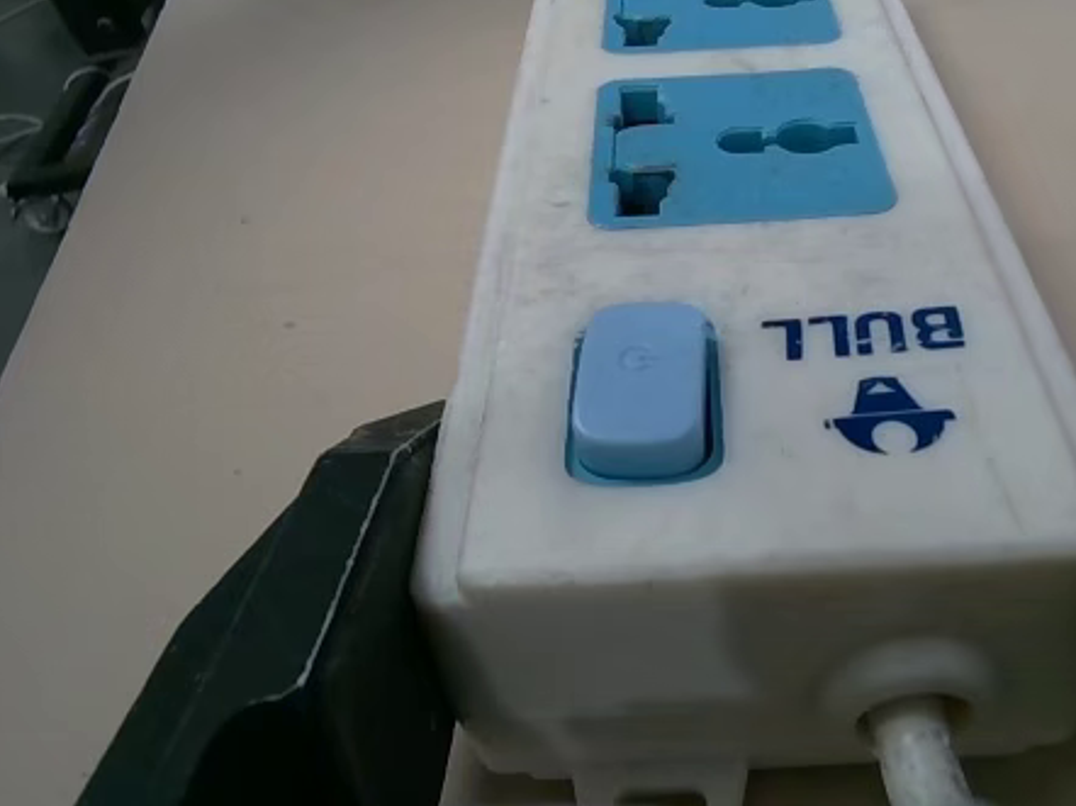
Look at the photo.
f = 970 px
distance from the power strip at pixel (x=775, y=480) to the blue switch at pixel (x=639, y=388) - 1.3cm
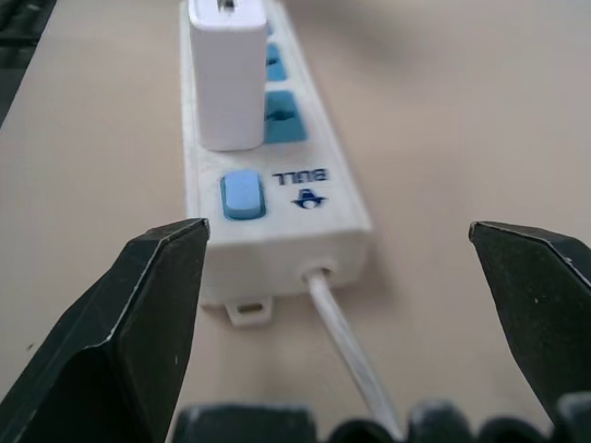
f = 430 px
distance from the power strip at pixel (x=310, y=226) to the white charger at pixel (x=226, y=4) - 8.0cm
